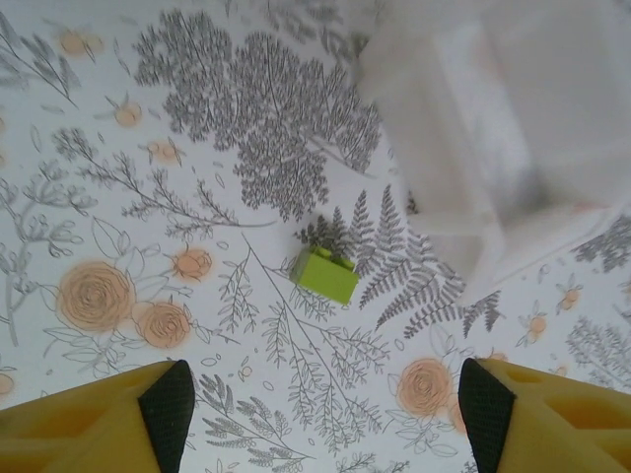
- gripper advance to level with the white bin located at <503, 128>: 8.4 inches.
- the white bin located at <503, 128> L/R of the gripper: Right.
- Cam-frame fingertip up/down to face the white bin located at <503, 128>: Up.
